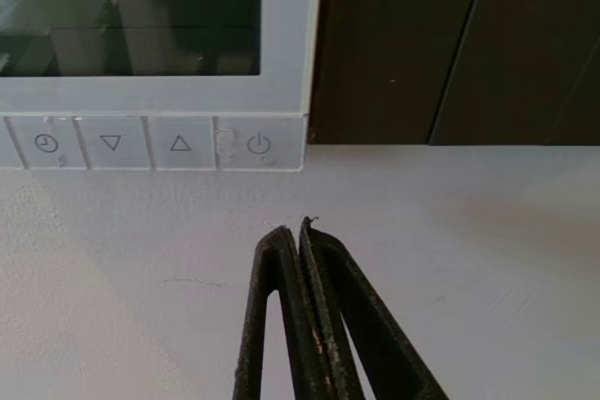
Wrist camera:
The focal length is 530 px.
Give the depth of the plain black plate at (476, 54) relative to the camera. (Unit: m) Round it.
0.11m

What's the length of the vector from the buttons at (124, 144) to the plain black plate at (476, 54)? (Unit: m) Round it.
0.08m

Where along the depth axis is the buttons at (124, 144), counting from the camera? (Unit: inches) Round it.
5in

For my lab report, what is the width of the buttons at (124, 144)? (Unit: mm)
15mm

